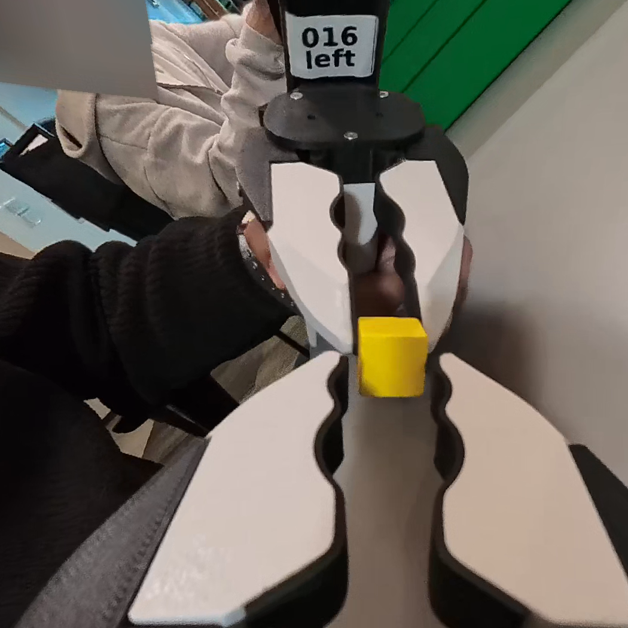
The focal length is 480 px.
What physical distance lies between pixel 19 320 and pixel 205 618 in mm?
378

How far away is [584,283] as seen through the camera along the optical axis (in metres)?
0.194

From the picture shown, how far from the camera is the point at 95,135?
108.4 centimetres

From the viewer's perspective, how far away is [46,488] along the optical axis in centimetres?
29.6

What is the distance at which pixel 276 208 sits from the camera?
0.191 m

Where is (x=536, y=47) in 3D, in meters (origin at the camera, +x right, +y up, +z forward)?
(0.182, 0.210, 0.398)

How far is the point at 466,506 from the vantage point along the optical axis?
0.242 ft

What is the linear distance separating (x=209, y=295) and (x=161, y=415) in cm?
24.3

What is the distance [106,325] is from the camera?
0.415m

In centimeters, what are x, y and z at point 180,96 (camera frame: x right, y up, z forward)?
(-23.8, 40.1, 105.6)

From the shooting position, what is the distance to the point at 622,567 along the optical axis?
0.060 m

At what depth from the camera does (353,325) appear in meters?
0.155

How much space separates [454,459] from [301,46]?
0.203m

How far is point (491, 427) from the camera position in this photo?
3.64 inches

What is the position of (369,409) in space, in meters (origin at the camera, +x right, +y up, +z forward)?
(0.032, -0.055, 0.262)
